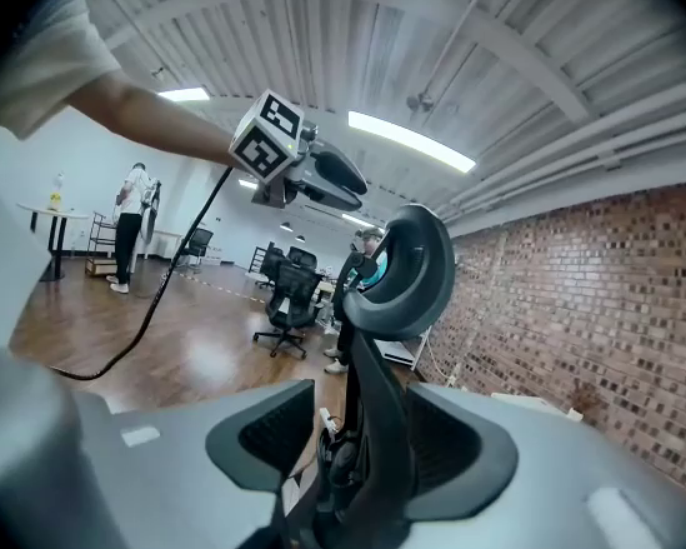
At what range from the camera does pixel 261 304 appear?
11.411 ft

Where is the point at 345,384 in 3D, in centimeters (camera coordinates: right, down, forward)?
(0.9, 116.0, 179.7)

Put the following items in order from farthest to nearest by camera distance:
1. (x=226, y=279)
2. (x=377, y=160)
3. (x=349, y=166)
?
(x=226, y=279) → (x=377, y=160) → (x=349, y=166)

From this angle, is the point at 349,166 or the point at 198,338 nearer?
the point at 349,166

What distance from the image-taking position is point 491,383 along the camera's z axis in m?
1.222

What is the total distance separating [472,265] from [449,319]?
31.69 inches

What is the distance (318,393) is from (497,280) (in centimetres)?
217.2

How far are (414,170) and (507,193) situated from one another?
145.9 centimetres

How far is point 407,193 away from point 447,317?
241.4 centimetres

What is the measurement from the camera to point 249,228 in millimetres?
4896

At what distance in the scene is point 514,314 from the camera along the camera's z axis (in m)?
1.292

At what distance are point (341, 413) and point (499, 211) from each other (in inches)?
113.24

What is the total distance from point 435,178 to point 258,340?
10.899 feet

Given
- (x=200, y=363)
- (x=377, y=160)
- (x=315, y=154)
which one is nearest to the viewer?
(x=315, y=154)

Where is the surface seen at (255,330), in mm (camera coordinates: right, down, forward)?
(-1165, 722, 2327)

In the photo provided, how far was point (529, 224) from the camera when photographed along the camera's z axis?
138.0 centimetres

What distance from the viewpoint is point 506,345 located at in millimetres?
1244

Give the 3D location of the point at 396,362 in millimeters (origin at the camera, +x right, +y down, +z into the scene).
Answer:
(846, 1397, 2727)

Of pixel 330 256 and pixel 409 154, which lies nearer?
pixel 409 154

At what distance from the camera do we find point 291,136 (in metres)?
0.199

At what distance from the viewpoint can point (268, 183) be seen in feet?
0.781

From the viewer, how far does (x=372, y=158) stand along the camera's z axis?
2.743m
